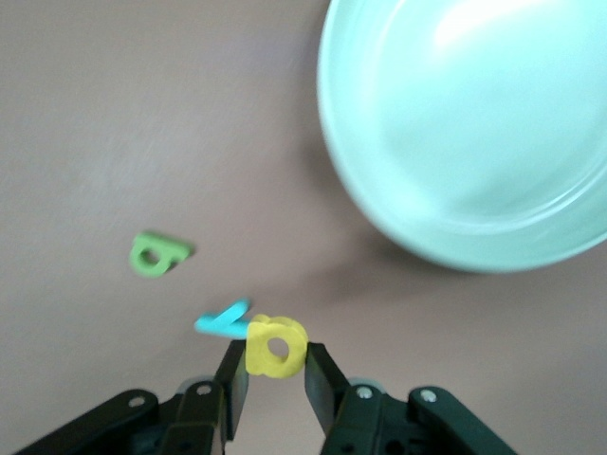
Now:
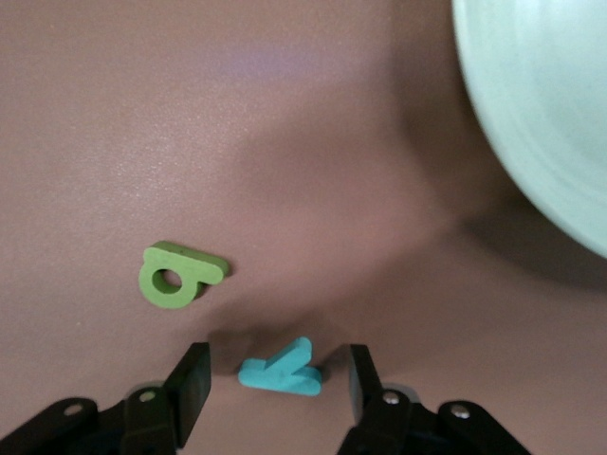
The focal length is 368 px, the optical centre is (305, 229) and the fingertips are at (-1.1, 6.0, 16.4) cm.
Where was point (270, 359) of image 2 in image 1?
[216, 313]
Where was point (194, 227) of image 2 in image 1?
[170, 220]
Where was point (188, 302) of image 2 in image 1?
[162, 273]
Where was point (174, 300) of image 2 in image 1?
[153, 271]
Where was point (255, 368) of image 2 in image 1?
[206, 319]
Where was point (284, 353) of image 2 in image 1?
[226, 309]
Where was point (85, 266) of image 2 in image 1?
[92, 247]
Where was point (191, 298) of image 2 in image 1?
[164, 270]
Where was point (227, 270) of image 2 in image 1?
[190, 251]
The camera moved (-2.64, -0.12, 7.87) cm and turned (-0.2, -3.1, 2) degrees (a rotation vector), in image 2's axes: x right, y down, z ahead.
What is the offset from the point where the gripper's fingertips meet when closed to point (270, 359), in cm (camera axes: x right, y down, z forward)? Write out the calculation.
In image 1: (216, 313)
Lens distortion: small
With the camera's turn undone = (216, 313) rotated by (0.2, 3.1, -2) degrees = (240, 313)
Parallax in y = 313 - 359 = -46 px
Pixels from centre = 313 - 229 = 84 px
Depth = (focal length * move down - pixels from centre * move ahead) / parallax = (368 * (-0.12) - 84 * 7.87) / (-46) = (-44.16 - 661.08) / (-46) = -705.24 / (-46) = 15.3 cm
Right of the camera = (x - centre x) * depth / focal length = (270 - 305) * 15.3 / 368 = -1.5 cm
Down from the camera = (y - centre y) * depth / focal length = (359 - 229) * 15.3 / 368 = 5.4 cm
Offset = (right, down, depth) - fingertips = (-1.5, 5.4, 15.3) - (-1.1, 6.0, 16.4) = (-0.4, -0.6, -1.1) cm
If I closed now, would that point be between the fingertips? yes
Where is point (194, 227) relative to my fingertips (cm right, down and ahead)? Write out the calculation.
In image 1: (170, 220)
Lens distortion: small
With the camera's turn undone = (170, 220) rotated by (0.2, 3.1, -2) degrees = (192, 223)
Parallax in y = 223 - 227 = -4 px, too small to triangulate
Depth by eye ≈ 14.7 cm
Right of the camera = (x - centre x) * depth / focal length = (194 - 305) * 14.7 / 368 = -4.4 cm
Down from the camera = (y - centre y) * depth / focal length = (227 - 229) * 14.7 / 368 = -0.1 cm
Offset = (right, down, depth) - fingertips = (-4.4, -0.1, 14.7) - (-1.1, 6.0, 16.4) = (-3.3, -6.1, -1.7) cm
If I closed now, would that point be between the fingertips? no
